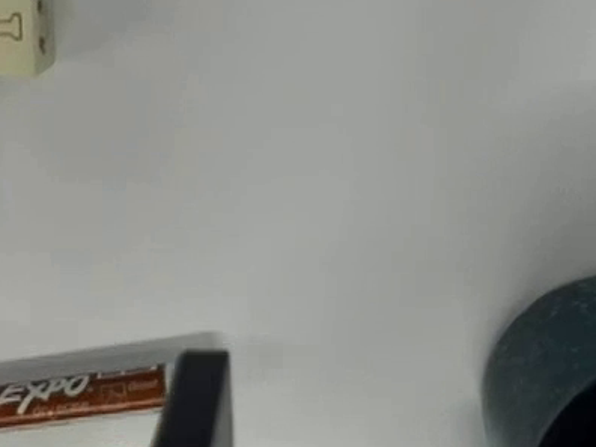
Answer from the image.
1. Work out how far point (461, 351) is from the camera's viewpoint.
0.407 m from the camera.
2. What's the camera depth reading for point (530, 143)?
The depth is 0.387 m.
3. Distance from camera to point (501, 375): does it exceed 0.94 m?
No.
4. please estimate depth for point (116, 252)
The depth is 0.394 m.
5. Please compute the straight-line distance between point (461, 351) and point (422, 355).
roughly 0.015 m
6. How far does point (41, 258) lie from the point of view of this shot?
Somewhere near 0.394 m.
